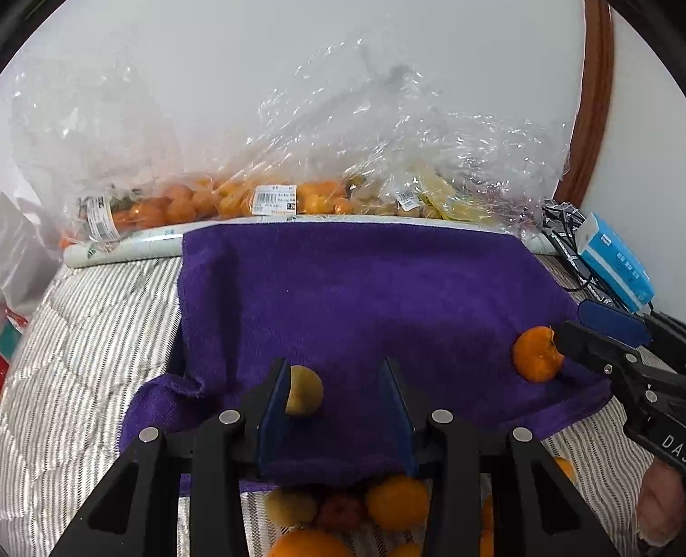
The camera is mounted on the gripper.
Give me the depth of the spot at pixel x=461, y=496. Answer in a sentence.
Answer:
In this image, the depth of the spot at pixel x=461, y=496 is roughly 1.7 inches.
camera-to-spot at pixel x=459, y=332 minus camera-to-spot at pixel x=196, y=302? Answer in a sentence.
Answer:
The depth of the spot at pixel x=459, y=332 exceeds that of the spot at pixel x=196, y=302 by 1.6 inches.
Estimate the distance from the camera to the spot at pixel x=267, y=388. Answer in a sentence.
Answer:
In camera coordinates, the spot at pixel x=267, y=388 has a depth of 3.5 inches.
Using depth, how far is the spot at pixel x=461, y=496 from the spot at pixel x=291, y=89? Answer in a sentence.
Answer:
Measured in 3D, the distance from the spot at pixel x=461, y=496 to the spot at pixel x=291, y=89 is 14.5 inches.
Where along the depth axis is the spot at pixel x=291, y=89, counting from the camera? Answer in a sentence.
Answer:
The picture puts the spot at pixel x=291, y=89 at a depth of 10.7 inches.
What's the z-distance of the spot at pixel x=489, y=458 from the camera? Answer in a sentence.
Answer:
The distance between the lens and the spot at pixel x=489, y=458 is 2.3 inches.
